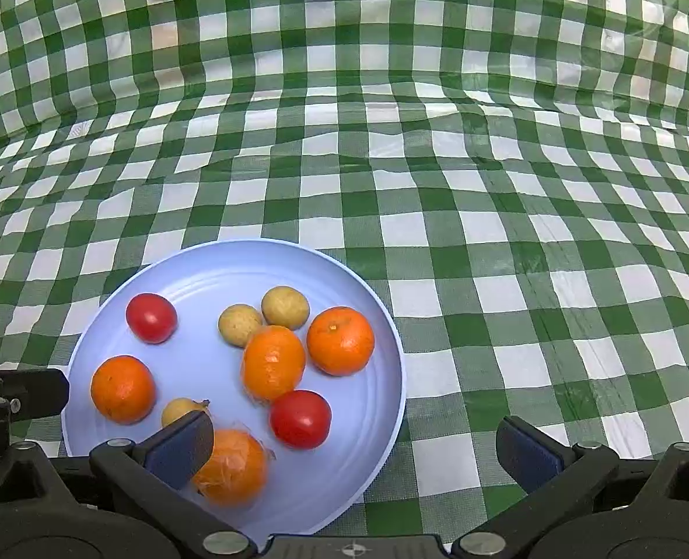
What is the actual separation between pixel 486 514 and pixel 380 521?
0.05m

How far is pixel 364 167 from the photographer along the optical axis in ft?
1.22

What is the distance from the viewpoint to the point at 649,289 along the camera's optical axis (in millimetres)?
277

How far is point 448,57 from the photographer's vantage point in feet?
1.53

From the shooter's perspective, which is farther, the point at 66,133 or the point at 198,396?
the point at 66,133

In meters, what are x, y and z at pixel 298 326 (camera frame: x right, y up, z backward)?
(-0.027, -0.028, -0.260)

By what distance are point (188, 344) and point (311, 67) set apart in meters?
0.37

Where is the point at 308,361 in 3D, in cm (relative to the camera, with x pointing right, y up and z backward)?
(-2.0, -4.7, -24.5)

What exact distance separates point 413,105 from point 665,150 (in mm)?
329

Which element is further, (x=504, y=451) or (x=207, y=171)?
(x=207, y=171)

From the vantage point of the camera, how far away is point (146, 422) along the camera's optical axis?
8.66 inches

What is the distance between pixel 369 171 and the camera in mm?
367

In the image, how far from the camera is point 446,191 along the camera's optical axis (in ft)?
1.13

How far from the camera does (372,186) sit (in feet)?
1.15

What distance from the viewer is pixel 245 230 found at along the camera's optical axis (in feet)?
1.06

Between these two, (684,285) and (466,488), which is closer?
(466,488)

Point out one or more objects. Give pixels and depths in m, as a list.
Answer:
- checked cloth (534, 215): 0.329 m
- pale blue plate (371, 443): 0.210 m

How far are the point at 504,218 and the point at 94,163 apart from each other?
1.342ft
